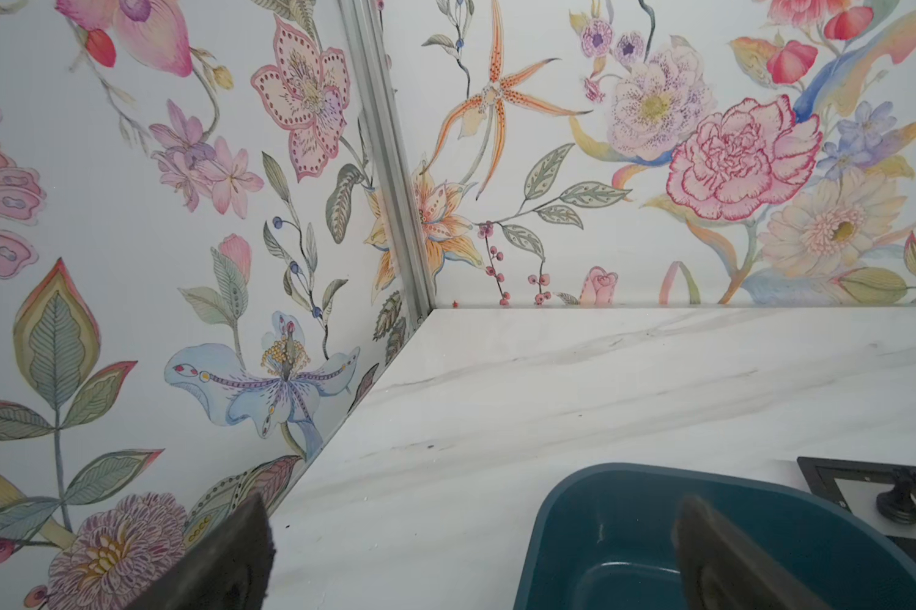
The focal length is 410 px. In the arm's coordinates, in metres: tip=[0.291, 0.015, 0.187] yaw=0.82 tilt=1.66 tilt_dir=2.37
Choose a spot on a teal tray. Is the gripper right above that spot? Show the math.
Teal tray: pixel (584, 535)
Spot straight below the gripper: below the picture
Error right in the picture ≈ 0.049 m
Error up in the picture ≈ 0.109 m
Picture right, in the arm's axes = (cos(yaw), sin(yaw)) = (cos(0.82), sin(0.82)) = (0.682, 0.731)
Picture up, in the arm's axes = (-sin(yaw), cos(yaw)) = (-0.731, 0.682)
Move = error right * picture right + error up * picture up = 0.049 * (0.682, 0.731) + 0.109 * (-0.731, 0.682) = (-0.046, 0.110) m
New position = tip + move = (0.291, 0.015) + (-0.046, 0.110) = (0.245, 0.125) m
Distance to move = sqrt((-0.046)^2 + 0.110^2) = 0.119 m
Lined up (within 0.02 m)? 0.119 >= 0.02, so no
